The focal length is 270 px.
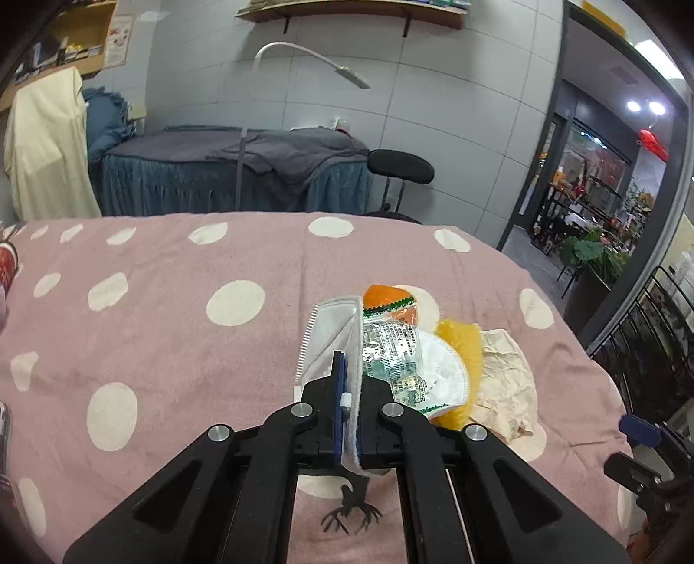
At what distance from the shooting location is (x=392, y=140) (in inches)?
45.22

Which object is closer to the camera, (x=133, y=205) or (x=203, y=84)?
(x=133, y=205)

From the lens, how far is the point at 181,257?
0.329 m

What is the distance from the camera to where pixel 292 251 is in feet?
1.159

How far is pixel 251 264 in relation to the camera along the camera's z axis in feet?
1.081

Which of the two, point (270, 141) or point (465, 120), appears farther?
point (465, 120)

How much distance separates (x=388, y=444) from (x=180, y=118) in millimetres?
2427

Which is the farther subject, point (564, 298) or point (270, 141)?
point (564, 298)

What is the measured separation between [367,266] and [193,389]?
9.78 inches

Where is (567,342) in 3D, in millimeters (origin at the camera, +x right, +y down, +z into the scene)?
(305, 72, 272)

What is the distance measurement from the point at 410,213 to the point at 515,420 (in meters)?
1.254

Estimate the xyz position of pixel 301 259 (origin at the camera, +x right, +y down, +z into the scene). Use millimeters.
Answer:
(-61, -41, 342)

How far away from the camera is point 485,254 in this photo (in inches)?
15.94

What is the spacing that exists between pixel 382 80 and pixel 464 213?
0.788m

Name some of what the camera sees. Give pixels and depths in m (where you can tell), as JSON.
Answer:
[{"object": "pink polka-dot tablecloth", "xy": [173, 339], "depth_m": 0.228}, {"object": "floor lamp", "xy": [353, 77], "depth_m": 0.721}, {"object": "yellow foam fruit net", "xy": [462, 347]}, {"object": "massage bed", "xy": [229, 173], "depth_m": 0.721}, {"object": "stool", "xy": [399, 169], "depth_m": 1.107}, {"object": "white face mask", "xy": [329, 342], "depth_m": 0.128}]

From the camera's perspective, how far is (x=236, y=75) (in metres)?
1.172

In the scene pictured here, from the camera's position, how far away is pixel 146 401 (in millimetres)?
169

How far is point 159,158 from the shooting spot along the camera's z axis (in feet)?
2.731
